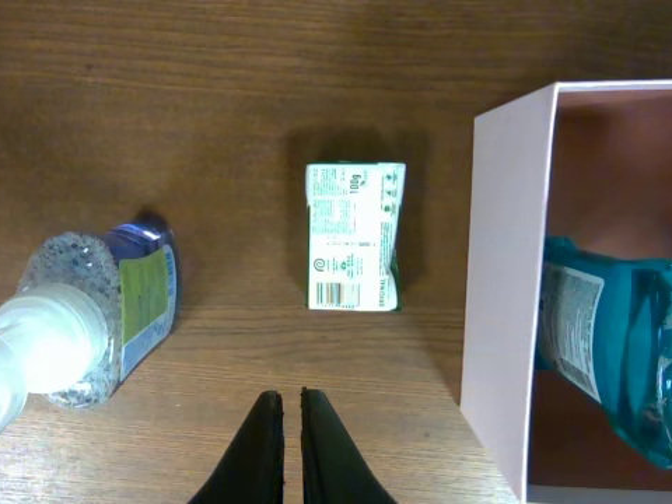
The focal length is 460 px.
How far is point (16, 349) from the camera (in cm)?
15.2
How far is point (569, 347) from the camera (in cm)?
20.0
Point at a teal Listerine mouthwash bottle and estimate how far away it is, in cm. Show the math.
Position in the image: (639, 317)
Endpoints: (640, 261), (640, 451)
Apparent size = 451 − 261 = 190 px
True size ≈ 7.0 cm
Depth = focal length × true size / apparent size = 460 × 7.0 / 190 = 16.9 cm
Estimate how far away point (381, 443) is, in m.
0.31
